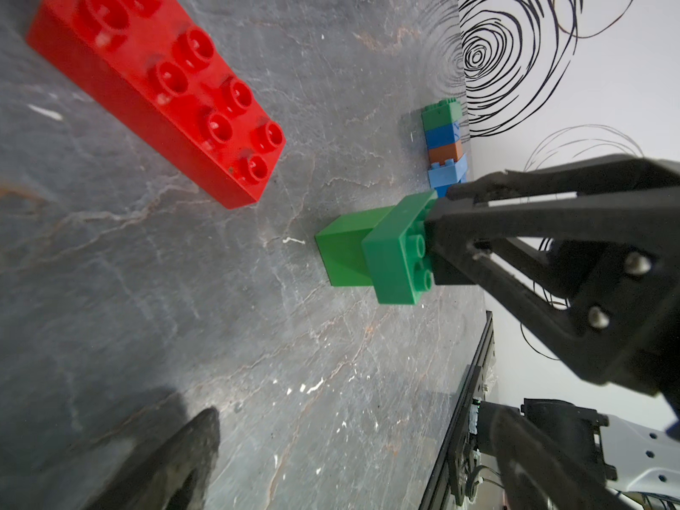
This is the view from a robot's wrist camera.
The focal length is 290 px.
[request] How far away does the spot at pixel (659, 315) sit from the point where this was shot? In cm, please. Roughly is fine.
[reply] Around 8 cm
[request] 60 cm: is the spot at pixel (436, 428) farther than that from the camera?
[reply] No
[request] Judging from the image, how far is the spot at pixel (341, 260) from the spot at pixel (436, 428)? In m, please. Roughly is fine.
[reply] Around 0.25 m
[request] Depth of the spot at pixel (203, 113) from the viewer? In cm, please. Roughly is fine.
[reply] Around 9 cm
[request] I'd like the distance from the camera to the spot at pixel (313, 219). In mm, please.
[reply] Around 161 mm
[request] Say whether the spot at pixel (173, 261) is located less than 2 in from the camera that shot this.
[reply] No
